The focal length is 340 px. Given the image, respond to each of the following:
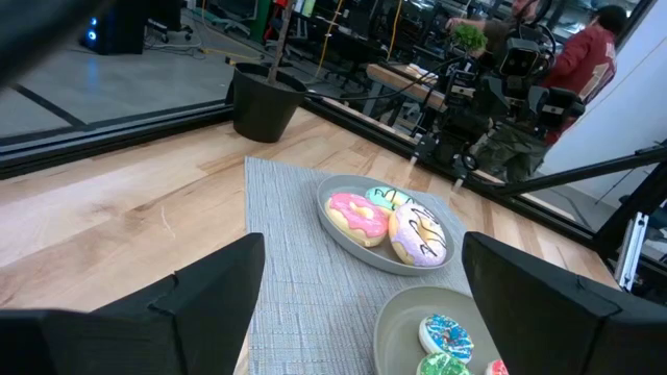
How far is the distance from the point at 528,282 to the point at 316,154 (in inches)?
20.86

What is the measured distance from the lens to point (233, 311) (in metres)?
0.083

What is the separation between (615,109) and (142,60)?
456.6 centimetres

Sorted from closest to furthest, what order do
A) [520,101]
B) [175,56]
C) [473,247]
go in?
1. [473,247]
2. [520,101]
3. [175,56]

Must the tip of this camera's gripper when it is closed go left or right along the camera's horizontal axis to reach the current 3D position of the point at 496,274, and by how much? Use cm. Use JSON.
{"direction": "right", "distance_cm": 3.1}

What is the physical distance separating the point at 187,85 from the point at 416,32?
211.1 centimetres

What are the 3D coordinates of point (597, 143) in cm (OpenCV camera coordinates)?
(260.0, -46.8, 331.7)

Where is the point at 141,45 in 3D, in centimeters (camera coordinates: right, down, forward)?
(-196.7, -146.5, 337.4)

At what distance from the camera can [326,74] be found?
396.4cm

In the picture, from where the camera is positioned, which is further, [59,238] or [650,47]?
[650,47]

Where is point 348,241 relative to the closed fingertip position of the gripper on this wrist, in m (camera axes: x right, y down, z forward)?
(0.004, 0.037, 0.266)

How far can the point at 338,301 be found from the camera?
0.317m

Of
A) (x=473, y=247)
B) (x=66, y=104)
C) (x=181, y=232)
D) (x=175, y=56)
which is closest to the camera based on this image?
(x=473, y=247)

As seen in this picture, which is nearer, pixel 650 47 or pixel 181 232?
pixel 181 232

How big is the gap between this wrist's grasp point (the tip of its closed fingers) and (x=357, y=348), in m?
0.203

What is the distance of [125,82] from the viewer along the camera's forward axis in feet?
8.817

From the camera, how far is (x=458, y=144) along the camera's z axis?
707 millimetres

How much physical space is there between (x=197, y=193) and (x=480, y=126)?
0.548 meters

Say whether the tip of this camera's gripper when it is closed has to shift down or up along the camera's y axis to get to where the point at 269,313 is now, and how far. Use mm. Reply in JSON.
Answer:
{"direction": "down", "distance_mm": 82}

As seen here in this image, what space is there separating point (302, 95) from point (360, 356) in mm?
394

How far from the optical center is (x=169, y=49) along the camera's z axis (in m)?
3.883

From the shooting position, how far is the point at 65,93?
2.220 m

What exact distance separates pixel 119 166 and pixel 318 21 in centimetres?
382.5

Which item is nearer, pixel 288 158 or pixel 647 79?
pixel 288 158

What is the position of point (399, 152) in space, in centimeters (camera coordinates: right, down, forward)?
(14.1, -8.4, 74.8)

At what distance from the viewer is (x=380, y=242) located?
1.280 feet

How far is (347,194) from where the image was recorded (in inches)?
17.07
